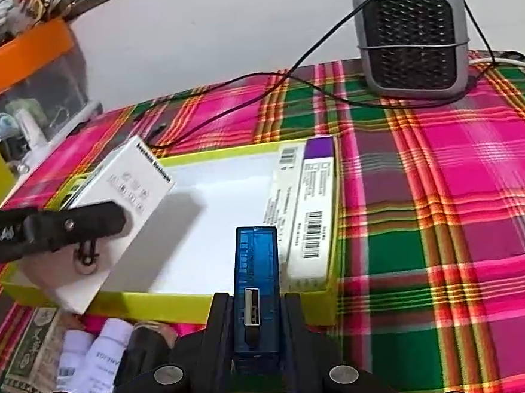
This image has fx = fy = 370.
For the blue drive, the width is 0.6 inches.
